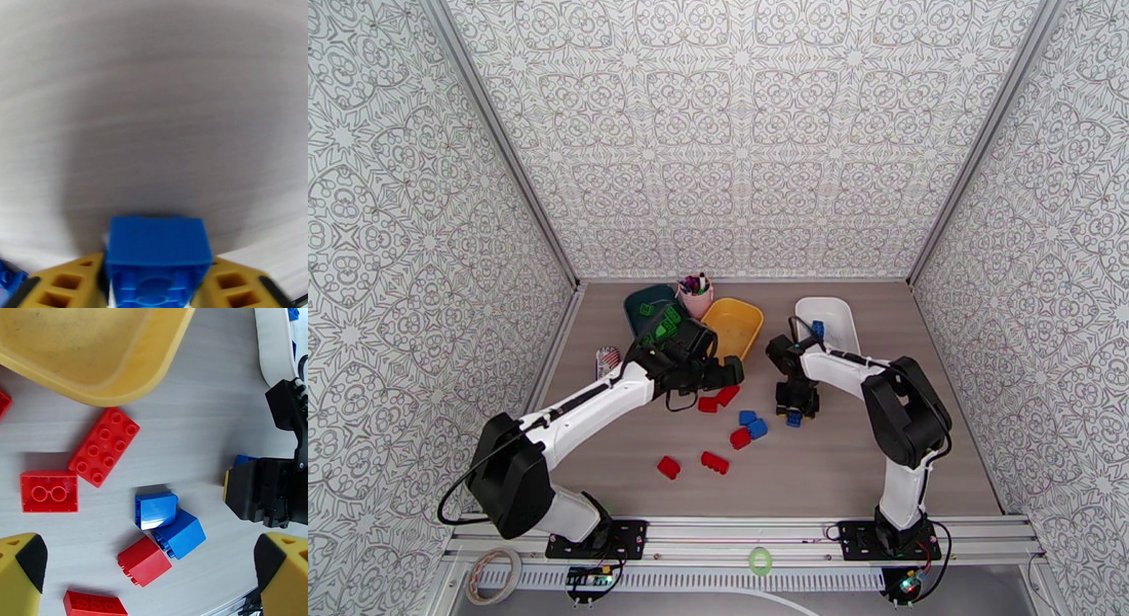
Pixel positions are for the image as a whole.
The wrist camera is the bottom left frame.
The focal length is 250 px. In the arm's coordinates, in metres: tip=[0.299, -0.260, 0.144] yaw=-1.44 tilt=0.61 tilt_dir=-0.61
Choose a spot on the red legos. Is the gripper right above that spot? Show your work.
Red legos: at (103, 446)
Going straight down, the gripper lands at: (79, 484)
Error right in the image ~ 0.016 m
Error up in the image ~ 0.035 m
Image right, in the arm's axes = (cos(yaw), sin(yaw)) = (cos(-1.44), sin(-1.44)) = (0.130, -0.991)
Image up, in the arm's axes = (-sin(yaw), cos(yaw)) = (0.991, 0.130)
Move = error right * image right + error up * image up = 0.016 * (0.130, -0.991) + 0.035 * (0.991, 0.130) = (0.037, -0.011) m
Goal = tip + move = (0.299, -0.260) + (0.037, -0.011) = (0.336, -0.271) m
Length of the move = sqrt(0.037**2 + (-0.011)**2) = 0.039 m
Lined up (within 0.02 m)? 0.039 >= 0.02, so no
